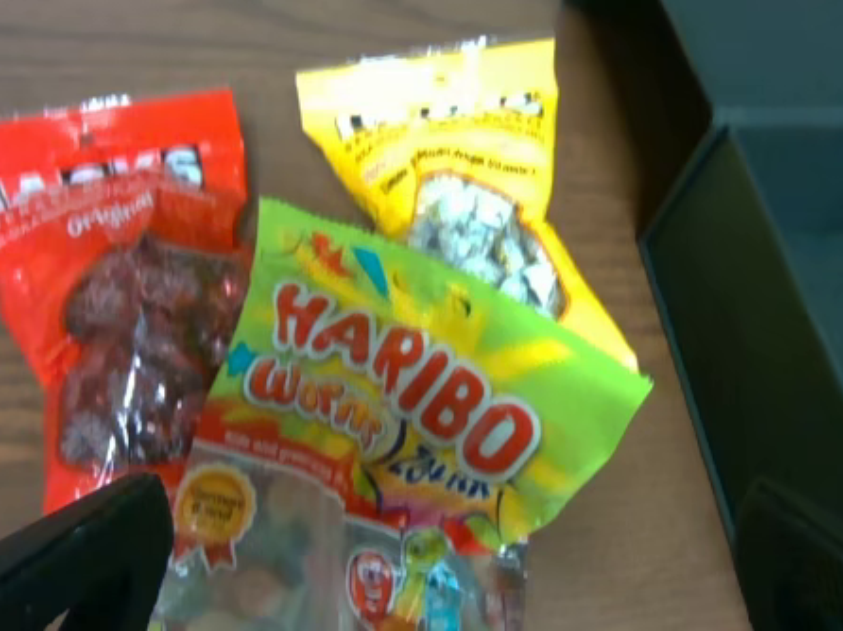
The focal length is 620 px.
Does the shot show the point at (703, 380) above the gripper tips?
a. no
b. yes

b. yes

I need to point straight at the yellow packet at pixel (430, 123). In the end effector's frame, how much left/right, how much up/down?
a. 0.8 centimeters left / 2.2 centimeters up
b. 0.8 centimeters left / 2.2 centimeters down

a. 0.8 centimeters left / 2.2 centimeters up

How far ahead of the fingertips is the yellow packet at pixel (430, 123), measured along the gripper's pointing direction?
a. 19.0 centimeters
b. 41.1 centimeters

a. 19.0 centimeters

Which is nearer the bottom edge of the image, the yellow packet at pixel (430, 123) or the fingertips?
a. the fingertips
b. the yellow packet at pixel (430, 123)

a. the fingertips

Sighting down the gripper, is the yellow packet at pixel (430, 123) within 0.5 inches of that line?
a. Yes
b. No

b. No

